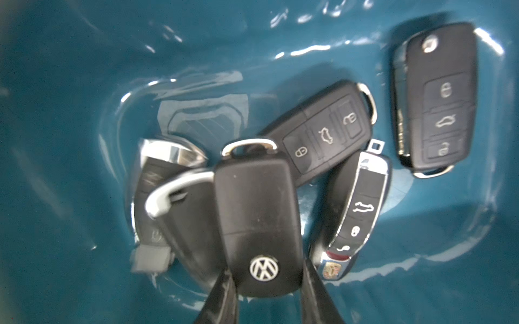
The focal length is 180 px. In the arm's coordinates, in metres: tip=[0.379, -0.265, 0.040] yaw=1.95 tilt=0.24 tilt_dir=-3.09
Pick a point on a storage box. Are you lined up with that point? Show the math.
Storage box: pixel (70, 112)
Going straight down, the gripper lands at: (261, 241)
Error right in the picture ≈ -0.078 m
Error up in the picture ≈ 0.073 m
Picture right, in the arm's axes = (cos(yaw), sin(yaw)) = (cos(1.95), sin(1.95)) = (-0.370, 0.929)
Picture up, in the arm's axes = (-sin(yaw), cos(yaw)) = (-0.929, -0.370)
Move = error right · picture right + error up · picture up = -0.078 · (-0.370, 0.929) + 0.073 · (-0.929, -0.370) = (-0.039, -0.099) m
New position = tip + move = (0.379, -0.265) + (-0.039, -0.099) = (0.340, -0.364) m
Length of the move = √((-0.039)² + (-0.099)²) = 0.106 m
Lined up (within 0.02 m)? 0.106 ≥ 0.02, so no
